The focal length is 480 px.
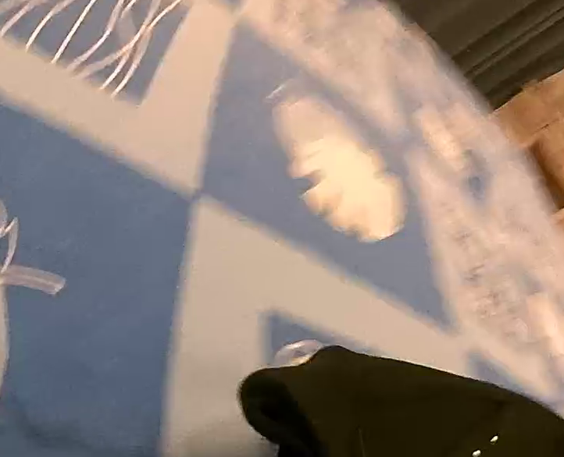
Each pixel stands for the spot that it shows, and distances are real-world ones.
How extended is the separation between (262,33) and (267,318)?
0.311 metres

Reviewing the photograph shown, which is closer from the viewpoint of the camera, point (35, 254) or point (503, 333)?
point (35, 254)

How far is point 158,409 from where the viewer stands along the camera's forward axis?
150 mm

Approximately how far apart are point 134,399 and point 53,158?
103 millimetres

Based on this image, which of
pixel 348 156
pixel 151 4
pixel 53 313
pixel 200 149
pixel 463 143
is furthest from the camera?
pixel 463 143

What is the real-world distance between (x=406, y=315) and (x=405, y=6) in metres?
2.775

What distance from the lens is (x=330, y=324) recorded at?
245 mm

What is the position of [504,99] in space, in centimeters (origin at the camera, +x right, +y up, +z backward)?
(151.3, 97.0, -305.5)

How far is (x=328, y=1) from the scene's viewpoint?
744 millimetres

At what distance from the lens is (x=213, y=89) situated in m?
0.302

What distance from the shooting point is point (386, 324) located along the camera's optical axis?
11.16 inches

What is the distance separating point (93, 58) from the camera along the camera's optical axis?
0.236 m

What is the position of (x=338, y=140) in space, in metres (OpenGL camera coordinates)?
(0.046, 0.074, -0.395)

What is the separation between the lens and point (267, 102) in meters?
0.345

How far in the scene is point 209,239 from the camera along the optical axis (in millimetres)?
218

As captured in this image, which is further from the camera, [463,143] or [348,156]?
[463,143]

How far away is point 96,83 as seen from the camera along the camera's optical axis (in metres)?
0.226

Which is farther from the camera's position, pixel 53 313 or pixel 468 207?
pixel 468 207

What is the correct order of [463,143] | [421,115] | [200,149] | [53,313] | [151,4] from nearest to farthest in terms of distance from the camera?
1. [53,313]
2. [200,149]
3. [151,4]
4. [421,115]
5. [463,143]

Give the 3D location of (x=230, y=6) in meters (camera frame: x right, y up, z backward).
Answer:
(-0.051, 0.211, -0.418)

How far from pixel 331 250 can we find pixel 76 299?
0.548ft

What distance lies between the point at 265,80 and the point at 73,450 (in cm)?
30.6

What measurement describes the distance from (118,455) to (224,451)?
4.2 cm
